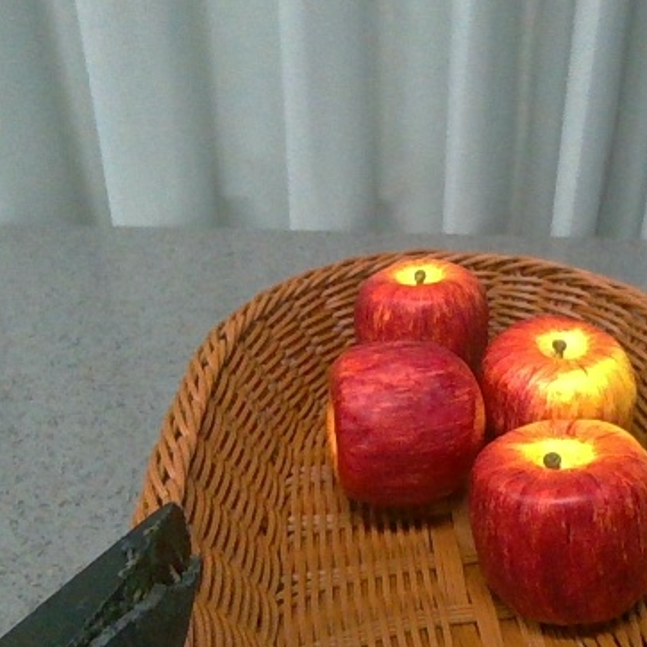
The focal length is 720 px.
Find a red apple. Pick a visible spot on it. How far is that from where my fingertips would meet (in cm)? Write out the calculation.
Where the fingertips would meet: at (473, 511), depth ~ 10.2 cm
Red apple: at (429, 297), depth ~ 34.0 cm
Ahead = object depth - fingertip depth = 34.0 - 10.2 = 23.8 cm
Right of the fingertips ~ 0.0 cm
Down from the fingertips ~ -5.2 cm
Distance = sqrt(ahead**2 + right**2 + down**2) = sqrt(23.8**2 + 0.0**2 + (-5.2)**2) = 24.4 cm
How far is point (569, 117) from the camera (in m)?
0.607
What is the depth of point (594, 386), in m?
0.288
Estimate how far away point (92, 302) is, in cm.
51.3
